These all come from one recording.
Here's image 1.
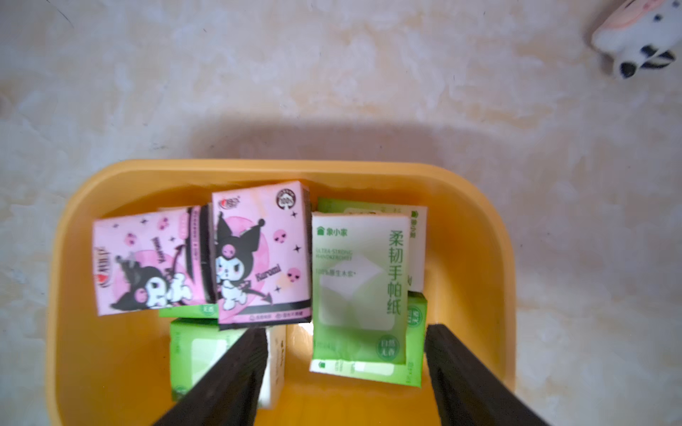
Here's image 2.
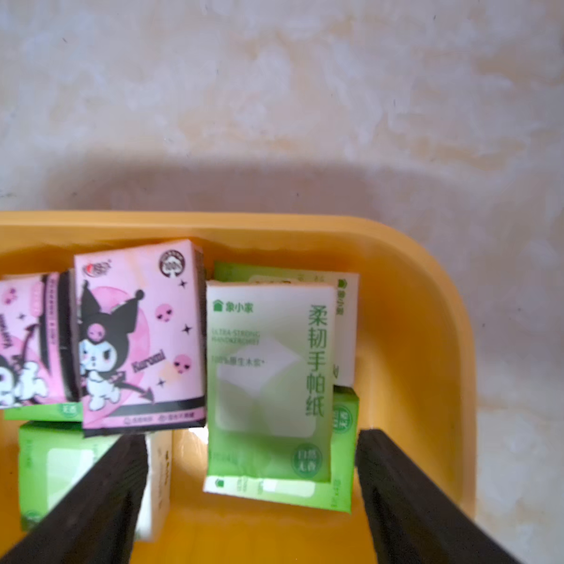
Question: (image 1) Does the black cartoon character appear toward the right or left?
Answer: left

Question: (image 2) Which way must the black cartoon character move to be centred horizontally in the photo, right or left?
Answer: right

